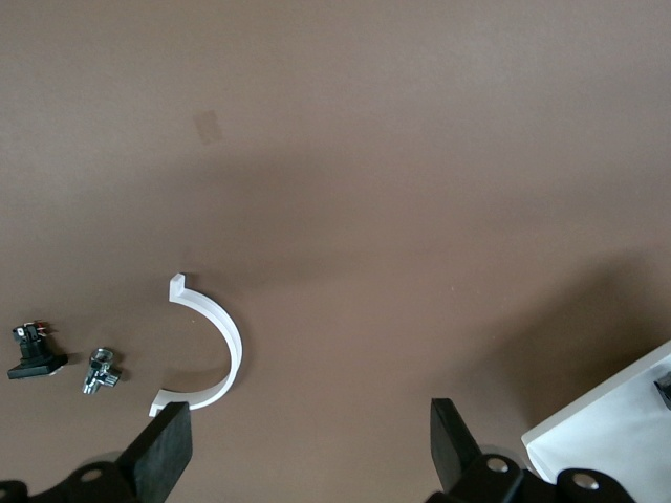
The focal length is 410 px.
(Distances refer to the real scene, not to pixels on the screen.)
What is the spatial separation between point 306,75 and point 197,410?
42.6 centimetres

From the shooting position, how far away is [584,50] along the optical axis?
37.8cm

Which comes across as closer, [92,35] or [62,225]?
[92,35]

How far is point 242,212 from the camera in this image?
0.43 metres

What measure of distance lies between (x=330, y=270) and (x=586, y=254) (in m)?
0.28

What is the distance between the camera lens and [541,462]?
1.662 ft

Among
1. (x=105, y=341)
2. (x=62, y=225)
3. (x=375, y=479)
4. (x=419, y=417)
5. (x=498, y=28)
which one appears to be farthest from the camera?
(x=375, y=479)

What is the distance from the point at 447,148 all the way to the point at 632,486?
1.459 ft

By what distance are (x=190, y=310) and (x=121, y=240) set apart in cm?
10.9

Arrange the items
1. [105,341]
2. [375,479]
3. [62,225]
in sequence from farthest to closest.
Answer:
[375,479] → [105,341] → [62,225]

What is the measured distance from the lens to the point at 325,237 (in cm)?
44.3

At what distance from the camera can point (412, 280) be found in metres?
0.46

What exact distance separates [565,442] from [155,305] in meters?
0.53

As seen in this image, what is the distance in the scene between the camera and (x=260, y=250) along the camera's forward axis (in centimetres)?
44.9

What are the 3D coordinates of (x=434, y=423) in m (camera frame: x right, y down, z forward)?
(0.035, 0.061, 0.146)

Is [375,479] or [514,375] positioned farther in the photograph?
[375,479]

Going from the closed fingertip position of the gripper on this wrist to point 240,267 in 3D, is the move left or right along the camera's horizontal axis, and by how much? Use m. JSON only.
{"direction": "left", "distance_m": 0.100}

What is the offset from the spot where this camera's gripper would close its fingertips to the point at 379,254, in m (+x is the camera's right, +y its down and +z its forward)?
(0.055, -0.064, 0.285)

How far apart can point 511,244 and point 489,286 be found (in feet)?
0.18

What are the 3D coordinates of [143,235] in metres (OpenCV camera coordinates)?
(-0.215, -0.023, 0.444)

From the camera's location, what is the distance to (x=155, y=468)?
12.1cm

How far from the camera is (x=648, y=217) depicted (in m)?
0.43

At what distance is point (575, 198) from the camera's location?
42.7 centimetres

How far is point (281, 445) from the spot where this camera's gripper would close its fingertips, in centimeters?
43.3

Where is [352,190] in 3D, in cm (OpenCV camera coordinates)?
(1.5, -6.9, 42.5)

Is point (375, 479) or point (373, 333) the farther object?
point (375, 479)

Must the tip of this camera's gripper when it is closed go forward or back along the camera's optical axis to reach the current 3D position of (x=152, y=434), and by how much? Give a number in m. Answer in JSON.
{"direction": "back", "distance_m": 0.040}
